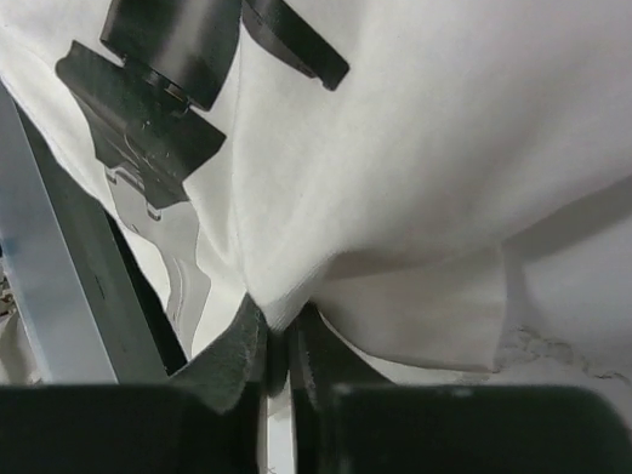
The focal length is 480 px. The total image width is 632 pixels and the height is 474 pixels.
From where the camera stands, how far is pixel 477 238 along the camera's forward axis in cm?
11.1

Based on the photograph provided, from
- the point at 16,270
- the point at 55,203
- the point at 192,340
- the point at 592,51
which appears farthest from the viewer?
the point at 16,270

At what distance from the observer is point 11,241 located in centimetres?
63.4

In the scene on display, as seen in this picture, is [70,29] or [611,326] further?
[70,29]

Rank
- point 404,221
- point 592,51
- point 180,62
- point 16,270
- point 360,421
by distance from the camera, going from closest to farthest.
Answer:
point 360,421 → point 592,51 → point 404,221 → point 180,62 → point 16,270

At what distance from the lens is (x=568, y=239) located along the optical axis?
108 mm

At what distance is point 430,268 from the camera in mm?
122

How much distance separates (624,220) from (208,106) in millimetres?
105

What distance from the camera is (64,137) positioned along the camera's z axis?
16.9 centimetres

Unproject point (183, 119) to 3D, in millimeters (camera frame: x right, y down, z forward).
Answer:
(-39, -35, 137)

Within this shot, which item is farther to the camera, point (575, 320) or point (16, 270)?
point (16, 270)

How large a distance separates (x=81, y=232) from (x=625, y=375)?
0.371 meters

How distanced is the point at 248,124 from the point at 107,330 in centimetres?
33.2

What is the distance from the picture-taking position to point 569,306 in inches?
4.44

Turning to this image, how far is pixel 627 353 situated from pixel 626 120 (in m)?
0.051

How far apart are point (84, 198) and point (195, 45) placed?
267mm

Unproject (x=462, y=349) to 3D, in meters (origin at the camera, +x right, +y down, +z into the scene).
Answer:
(0.040, 0.031, 0.132)

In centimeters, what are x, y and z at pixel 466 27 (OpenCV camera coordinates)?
(2.7, -3.8, 8.6)

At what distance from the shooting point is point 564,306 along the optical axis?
0.113 m

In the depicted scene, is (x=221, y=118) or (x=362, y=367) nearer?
(x=362, y=367)

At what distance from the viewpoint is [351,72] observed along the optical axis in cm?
9.9

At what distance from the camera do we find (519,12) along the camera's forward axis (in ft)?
0.273

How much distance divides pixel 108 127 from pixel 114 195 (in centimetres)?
3.5
